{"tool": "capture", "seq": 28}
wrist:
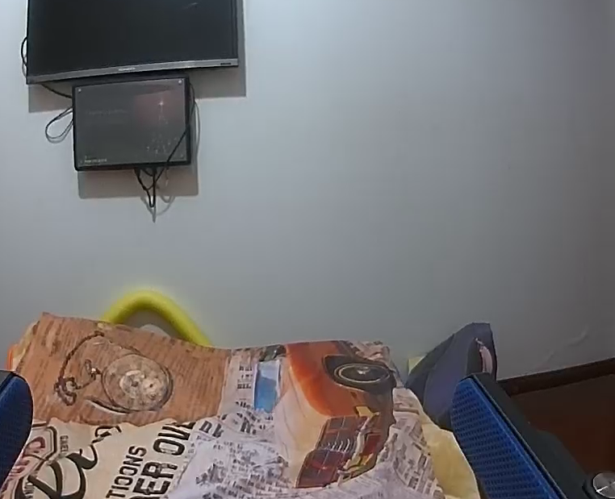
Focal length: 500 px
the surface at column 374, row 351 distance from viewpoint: 1.024 m
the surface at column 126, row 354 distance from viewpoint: 0.872 m
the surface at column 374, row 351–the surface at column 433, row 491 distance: 0.447 m
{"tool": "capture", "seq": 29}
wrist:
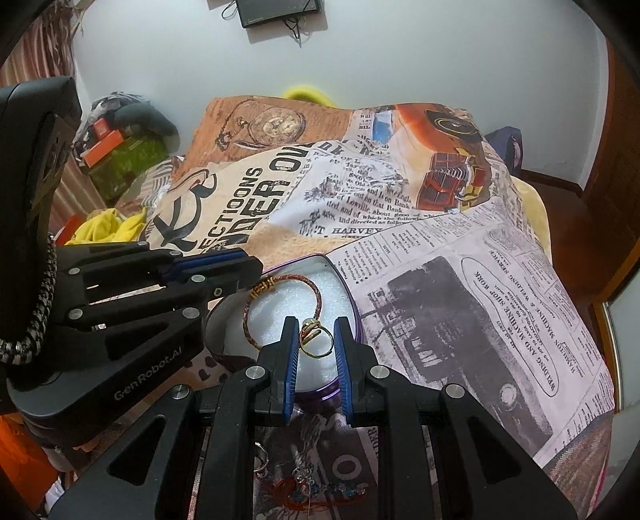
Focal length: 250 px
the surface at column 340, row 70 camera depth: 0.964 m
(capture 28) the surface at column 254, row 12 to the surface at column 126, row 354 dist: 1.224 m
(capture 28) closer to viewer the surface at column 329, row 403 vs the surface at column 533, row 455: the surface at column 533, row 455
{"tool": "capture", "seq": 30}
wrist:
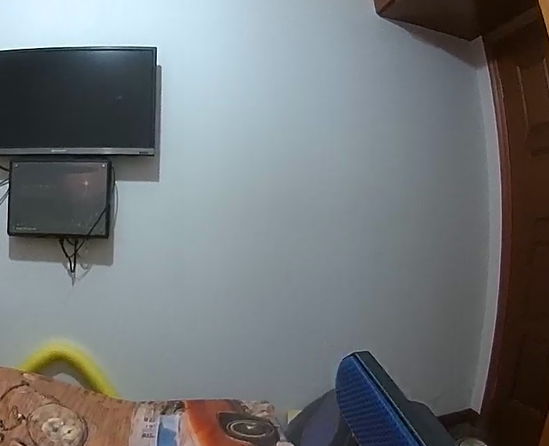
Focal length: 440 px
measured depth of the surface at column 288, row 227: 1.786 m
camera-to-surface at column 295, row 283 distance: 1.790 m
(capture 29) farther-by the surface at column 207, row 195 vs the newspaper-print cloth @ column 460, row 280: 0.130 m
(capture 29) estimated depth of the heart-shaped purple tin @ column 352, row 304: 0.143 m
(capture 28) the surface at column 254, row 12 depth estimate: 1.553 m
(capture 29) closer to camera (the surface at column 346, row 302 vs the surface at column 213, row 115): the surface at column 346, row 302
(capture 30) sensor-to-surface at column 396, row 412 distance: 0.110 m
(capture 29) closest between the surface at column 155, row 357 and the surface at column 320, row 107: the surface at column 155, row 357
